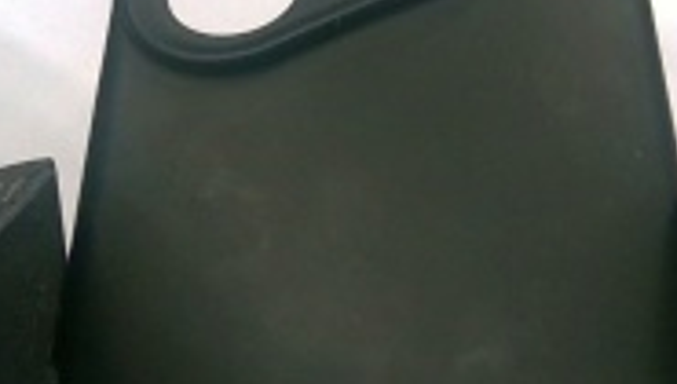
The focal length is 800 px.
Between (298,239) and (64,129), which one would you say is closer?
(298,239)

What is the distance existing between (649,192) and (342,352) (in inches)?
1.62

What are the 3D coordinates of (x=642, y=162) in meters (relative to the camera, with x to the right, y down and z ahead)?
(0.036, -0.003, 0.096)

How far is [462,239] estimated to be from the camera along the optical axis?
90 mm

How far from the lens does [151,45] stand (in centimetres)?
9.7

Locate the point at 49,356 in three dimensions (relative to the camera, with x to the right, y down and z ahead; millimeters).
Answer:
(-31, 18, 85)

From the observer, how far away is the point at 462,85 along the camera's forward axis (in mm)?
99

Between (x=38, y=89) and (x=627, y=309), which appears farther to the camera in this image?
(x=38, y=89)

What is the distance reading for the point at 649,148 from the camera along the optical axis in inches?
3.80

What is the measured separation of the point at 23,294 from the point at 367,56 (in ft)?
0.162

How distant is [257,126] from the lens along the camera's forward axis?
9.6 cm

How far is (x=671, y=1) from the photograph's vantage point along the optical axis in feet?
0.755

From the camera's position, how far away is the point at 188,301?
86 millimetres

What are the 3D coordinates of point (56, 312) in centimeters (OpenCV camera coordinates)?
(-3.1, 1.3, 8.6)

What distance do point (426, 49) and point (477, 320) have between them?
0.116 ft

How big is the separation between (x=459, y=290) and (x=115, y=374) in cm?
3.8

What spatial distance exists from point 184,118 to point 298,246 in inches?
0.84

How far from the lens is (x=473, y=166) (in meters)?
0.094

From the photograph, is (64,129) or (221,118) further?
(64,129)

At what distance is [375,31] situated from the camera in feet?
0.334
